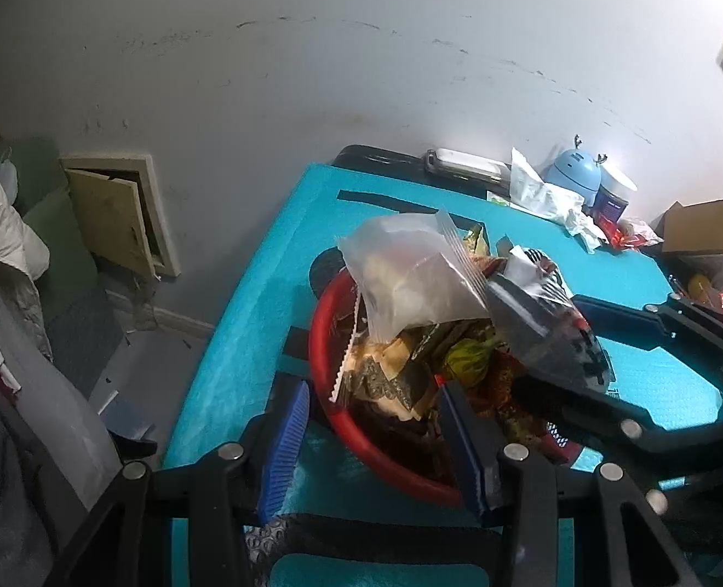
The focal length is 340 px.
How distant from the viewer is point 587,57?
320 millimetres

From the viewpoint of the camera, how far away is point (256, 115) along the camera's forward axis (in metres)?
0.503

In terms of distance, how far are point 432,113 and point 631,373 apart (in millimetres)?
443

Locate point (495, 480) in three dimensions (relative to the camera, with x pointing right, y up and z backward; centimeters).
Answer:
(3.2, -4.5, -6.7)

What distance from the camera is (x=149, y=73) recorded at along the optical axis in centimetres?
44.7

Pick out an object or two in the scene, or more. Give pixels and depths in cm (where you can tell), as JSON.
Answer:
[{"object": "blue gadget", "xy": [575, 180], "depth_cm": 40.2}, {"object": "cardboard box", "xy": [716, 225]}, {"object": "teal table", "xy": [263, 326], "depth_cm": 23.1}, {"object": "red basket", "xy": [392, 464], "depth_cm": 12.8}]

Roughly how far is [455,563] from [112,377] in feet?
3.949

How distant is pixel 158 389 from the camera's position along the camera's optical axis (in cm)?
92.8

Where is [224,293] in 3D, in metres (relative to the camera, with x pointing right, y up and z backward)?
(-0.372, 0.002, -0.859)

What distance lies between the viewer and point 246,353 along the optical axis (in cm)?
21.3

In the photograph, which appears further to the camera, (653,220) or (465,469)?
(653,220)

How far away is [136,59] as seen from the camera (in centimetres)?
42.4

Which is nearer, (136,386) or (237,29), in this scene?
(237,29)

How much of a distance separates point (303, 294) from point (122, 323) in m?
1.155

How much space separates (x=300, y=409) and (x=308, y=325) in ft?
0.443

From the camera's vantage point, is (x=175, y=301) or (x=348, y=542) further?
(x=175, y=301)

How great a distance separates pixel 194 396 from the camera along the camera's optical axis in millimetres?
183

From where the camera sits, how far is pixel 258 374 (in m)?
0.205
